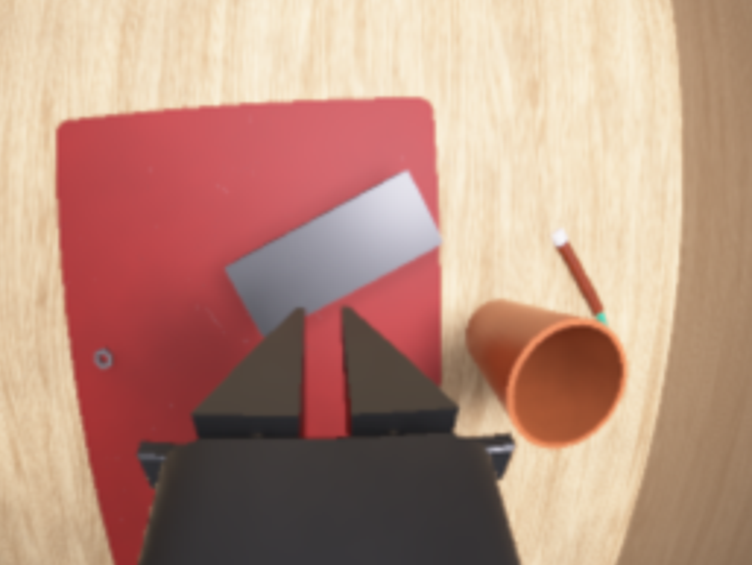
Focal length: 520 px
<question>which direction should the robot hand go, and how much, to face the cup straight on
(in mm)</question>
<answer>147 millimeters right, then 99 millimeters down</answer>
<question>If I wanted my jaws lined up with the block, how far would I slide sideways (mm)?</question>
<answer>8 millimeters right</answer>
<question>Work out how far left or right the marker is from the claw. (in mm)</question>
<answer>183 millimeters right</answer>
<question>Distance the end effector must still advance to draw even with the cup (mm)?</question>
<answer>63 millimeters</answer>
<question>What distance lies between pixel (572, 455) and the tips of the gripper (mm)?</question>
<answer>296 millimeters</answer>
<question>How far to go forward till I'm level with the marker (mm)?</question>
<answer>127 millimeters</answer>
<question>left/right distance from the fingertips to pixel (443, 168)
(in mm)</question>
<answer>83 millimeters right</answer>
